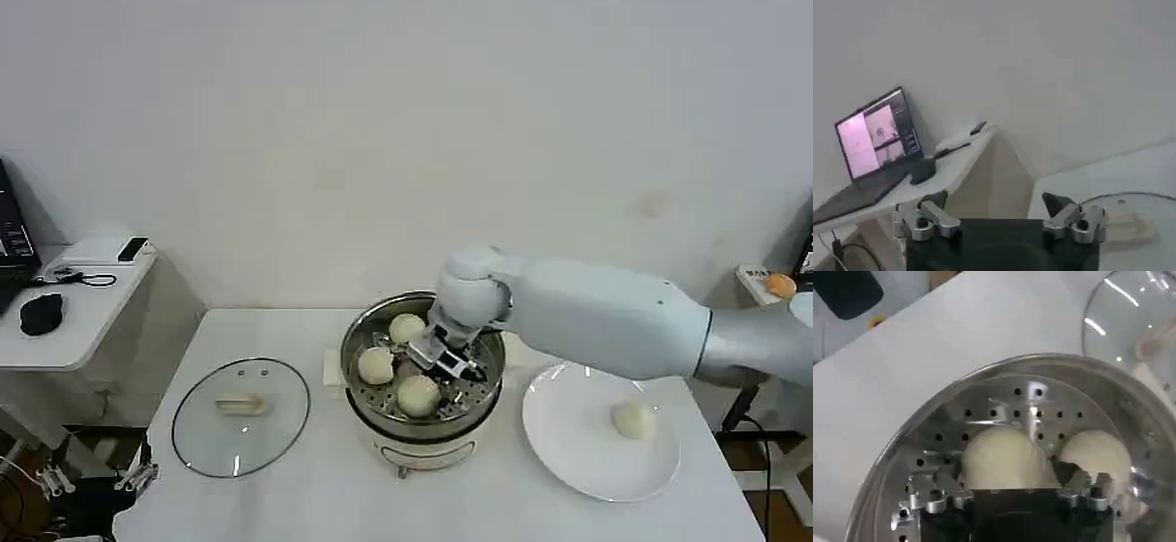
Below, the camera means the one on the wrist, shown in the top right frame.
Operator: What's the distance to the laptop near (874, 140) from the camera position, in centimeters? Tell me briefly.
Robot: The laptop near (874, 140) appears at a camera distance of 89.0 centimeters.
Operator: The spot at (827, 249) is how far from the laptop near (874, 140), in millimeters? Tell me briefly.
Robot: As the crow flies, the laptop near (874, 140) to the spot at (827, 249) is 616 millimeters.
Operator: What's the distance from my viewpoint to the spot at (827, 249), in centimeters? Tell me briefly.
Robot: Seen from the camera, the spot at (827, 249) lies at a depth of 106.5 centimeters.
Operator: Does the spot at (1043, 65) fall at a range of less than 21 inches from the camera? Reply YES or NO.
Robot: NO
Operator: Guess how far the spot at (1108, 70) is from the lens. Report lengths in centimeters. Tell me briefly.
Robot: The spot at (1108, 70) lies at roughly 64.7 centimeters from the camera.
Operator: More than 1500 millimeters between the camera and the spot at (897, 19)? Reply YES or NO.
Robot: NO
